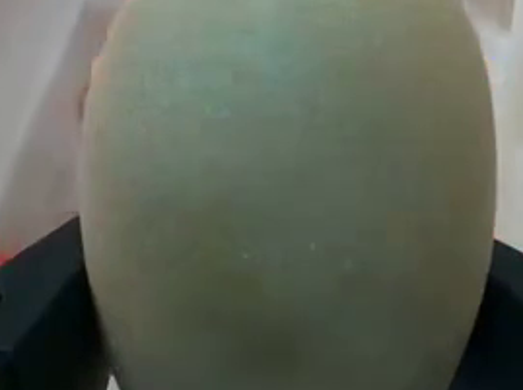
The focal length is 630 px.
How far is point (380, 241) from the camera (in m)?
0.066
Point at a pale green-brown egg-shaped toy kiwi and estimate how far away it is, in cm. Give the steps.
Position in the image: (288, 165)
Endpoints: (80, 193), (492, 193)
Size in pixels = 492 - 80 = 412 px
Physical size ≈ 4.6 cm
Distance from the camera = focal length * physical size / size in pixels = 630 * 4.6 / 412 = 7.0 cm
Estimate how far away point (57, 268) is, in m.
0.078
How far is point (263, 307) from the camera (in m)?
0.068
